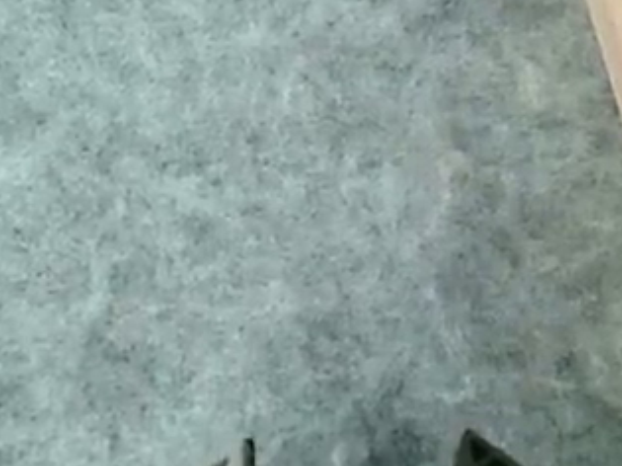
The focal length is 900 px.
Q1. Looking at this photo, what's the depth of pixel (457, 243), in meters? Number only.
A1. 0.171

Q2. How far is pixel (526, 403) from where the picture was taken, in meters? Number only.
A2. 0.161

Q3. Estimate depth: pixel (399, 269). In meters, please. Number only.
A3. 0.171

